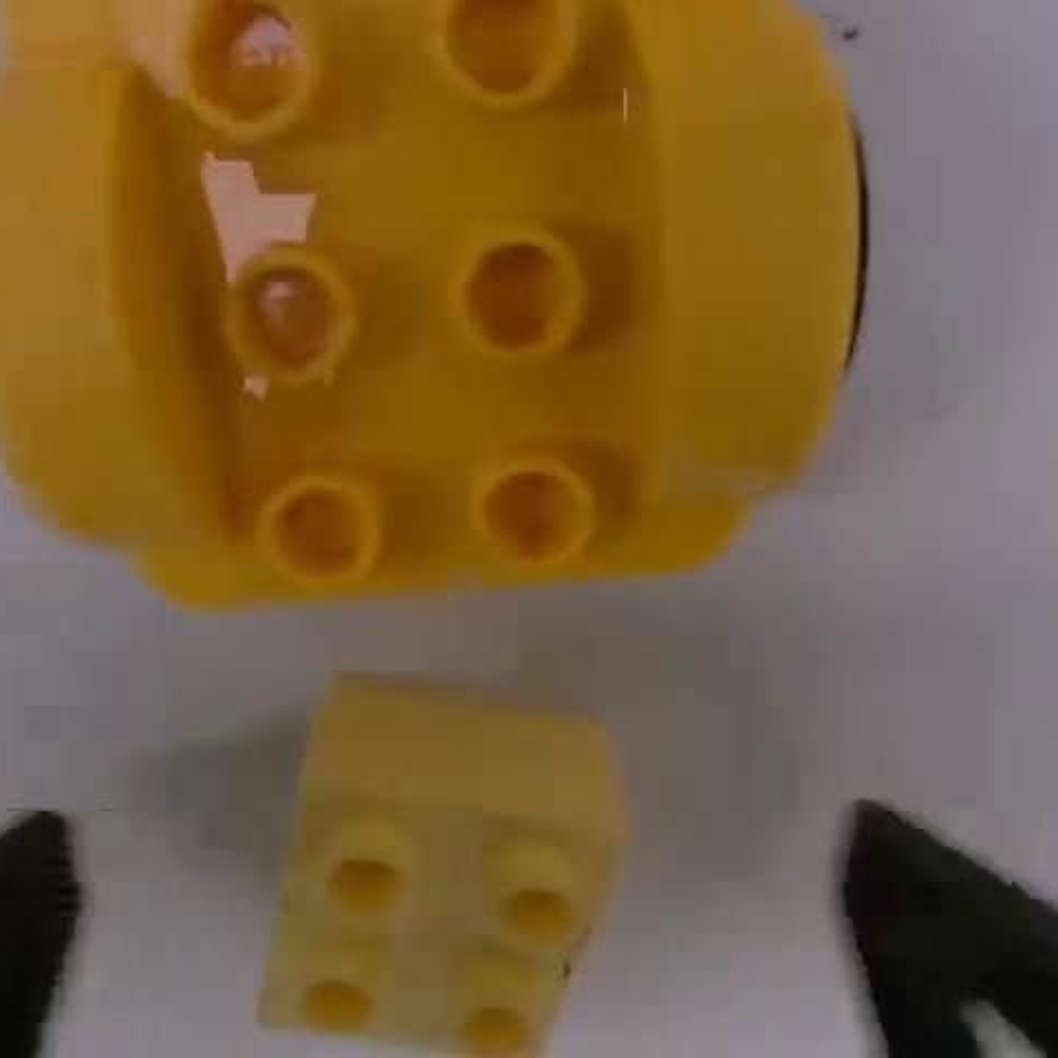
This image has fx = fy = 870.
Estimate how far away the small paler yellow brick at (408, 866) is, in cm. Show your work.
Real size: about 3.1 cm
Endpoints: (291, 844), (607, 904)
Apparent size = sqrt((607 - 291)^2 + (904 - 844)^2) = 322 px
Distance from the camera = focal length * real size / apparent size = 870 * 3.1 / 322 = 8.4 cm
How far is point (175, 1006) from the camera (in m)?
0.121
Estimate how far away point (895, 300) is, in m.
0.080
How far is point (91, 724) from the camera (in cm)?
10.1
